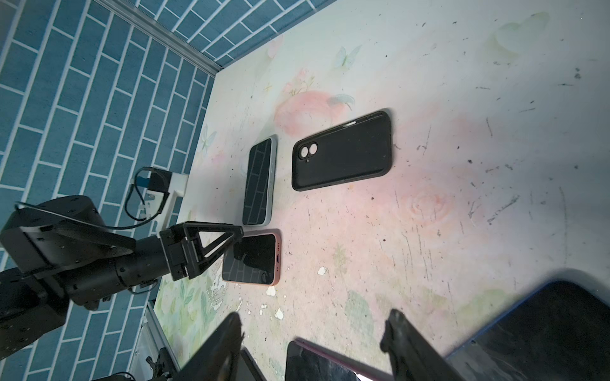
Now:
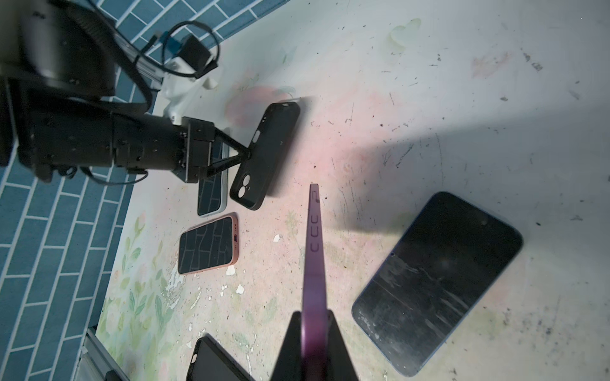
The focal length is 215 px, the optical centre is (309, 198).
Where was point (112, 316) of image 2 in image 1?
[167, 297]
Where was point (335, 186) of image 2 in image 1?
[397, 228]
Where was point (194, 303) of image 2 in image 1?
[235, 311]
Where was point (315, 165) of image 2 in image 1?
[373, 196]
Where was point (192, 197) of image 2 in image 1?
[238, 204]
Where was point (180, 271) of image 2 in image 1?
[224, 276]
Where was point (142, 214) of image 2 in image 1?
[194, 208]
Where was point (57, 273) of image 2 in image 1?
hidden
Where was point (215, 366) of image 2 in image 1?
out of view
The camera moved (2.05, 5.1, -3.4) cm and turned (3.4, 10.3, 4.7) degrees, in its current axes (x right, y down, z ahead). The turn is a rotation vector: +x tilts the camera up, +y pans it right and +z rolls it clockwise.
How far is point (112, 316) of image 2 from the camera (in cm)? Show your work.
In image 1: (167, 297)
Lens distortion: small, but non-square pixels can throw off triangulation
Estimated depth ~ 52.6 cm
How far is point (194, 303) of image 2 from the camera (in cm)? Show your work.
In image 1: (235, 311)
Lens distortion: small, but non-square pixels can throw off triangulation
Estimated depth ~ 36.8 cm
